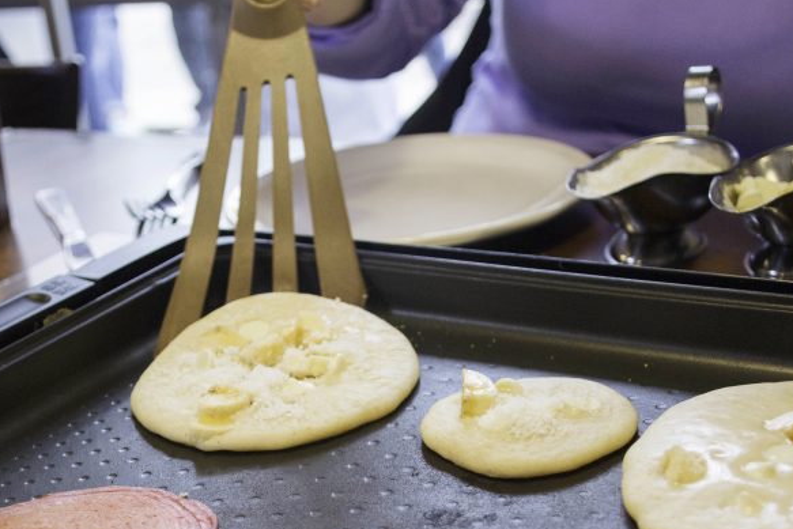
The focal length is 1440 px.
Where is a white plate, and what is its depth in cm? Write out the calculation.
Location: (444, 186)
Edge pixels: (229, 203), (588, 158)
Size in the image = √((588 − 229)² + (203 − 158)²) = 362 px
Physical size ≈ 21.4 cm
Distance = focal length × physical size / size in the image = 1440 × 21.4 / 362 = 85.1 cm
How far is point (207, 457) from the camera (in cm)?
61.4
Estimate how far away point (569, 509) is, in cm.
56.5
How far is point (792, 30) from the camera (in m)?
0.856
